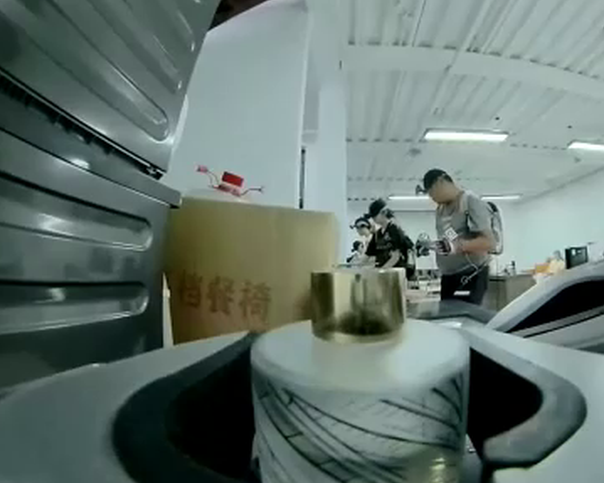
Camera-to-pixel (303, 253) range? -> It's roughly 0.59 meters from the lens.
At what distance from the camera does pixel (148, 263) appear? -> I'd estimate 0.37 meters.
Could you check if pixel (248, 108) is closer to the camera than 0.7 meters? -> No
Which lies at the greater depth: pixel (231, 71) or pixel (552, 211)? -> The more distant is pixel (552, 211).
Depth to pixel (359, 86), please. -> Maybe 2.34 meters.
I want to know how far pixel (327, 88) is from the camera. -> Its depth is about 2.06 meters.
